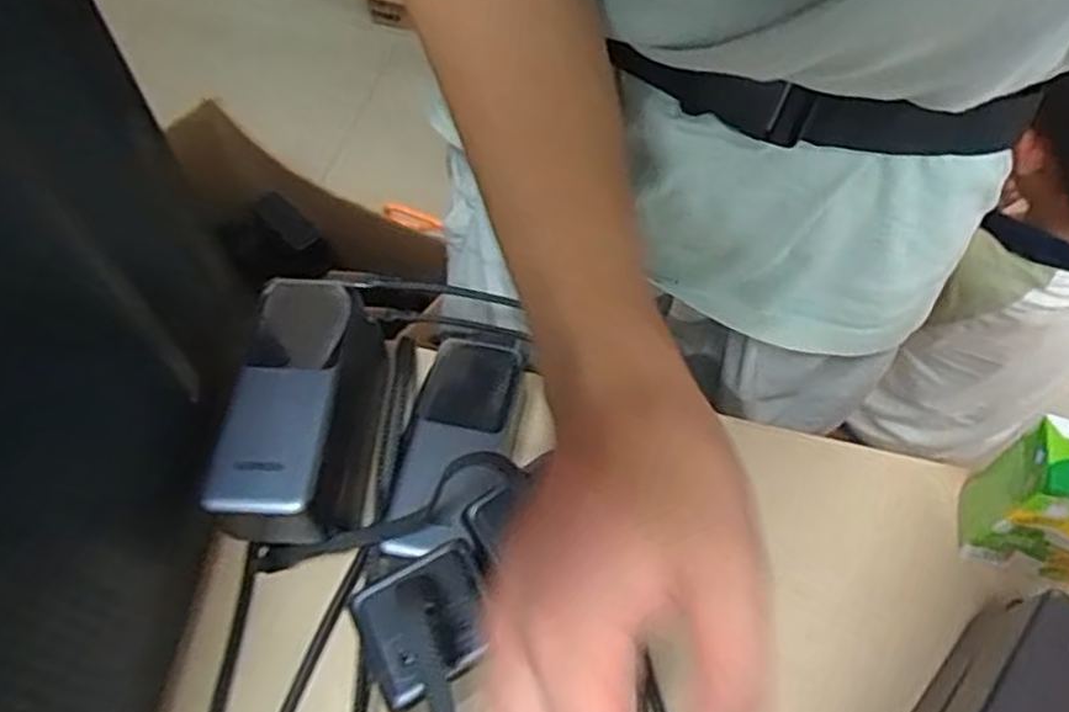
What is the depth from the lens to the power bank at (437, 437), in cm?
45.6
